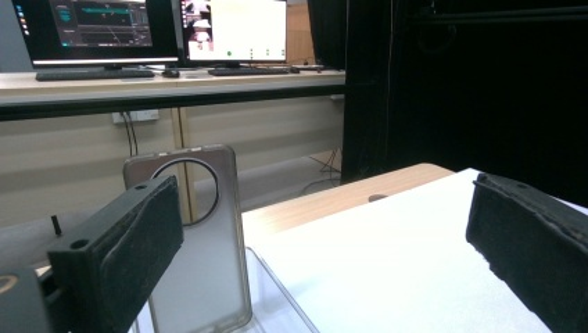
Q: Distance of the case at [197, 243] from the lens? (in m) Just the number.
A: 0.23
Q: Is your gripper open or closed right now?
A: Open
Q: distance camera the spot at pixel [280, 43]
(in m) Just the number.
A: 1.90
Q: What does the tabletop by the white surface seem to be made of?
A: Light-coloured wood or wood laminate
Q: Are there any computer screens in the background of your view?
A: Yes, there are screens on the desk at the back.
